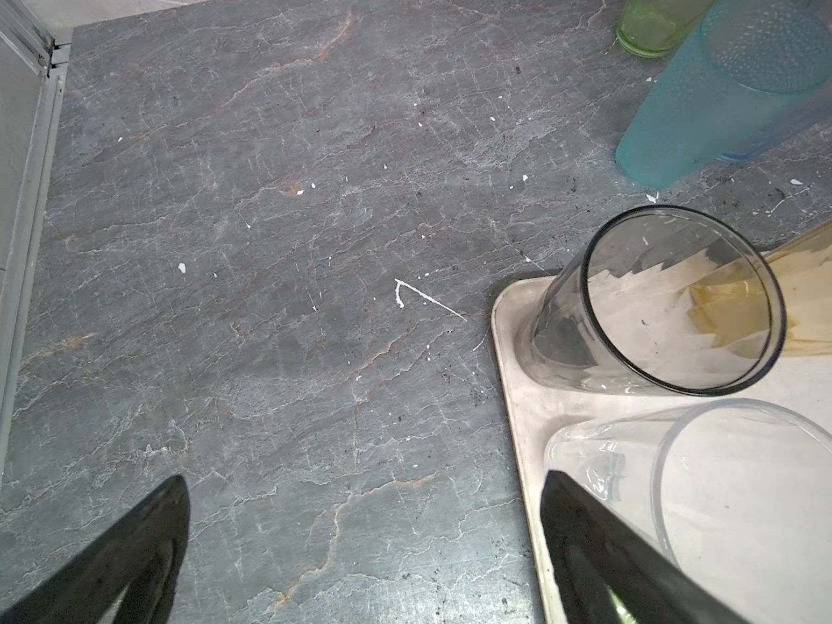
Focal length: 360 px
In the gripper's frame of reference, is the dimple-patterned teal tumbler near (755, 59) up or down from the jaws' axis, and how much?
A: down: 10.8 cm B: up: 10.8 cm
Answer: B
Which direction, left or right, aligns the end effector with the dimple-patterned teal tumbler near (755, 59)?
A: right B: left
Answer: A
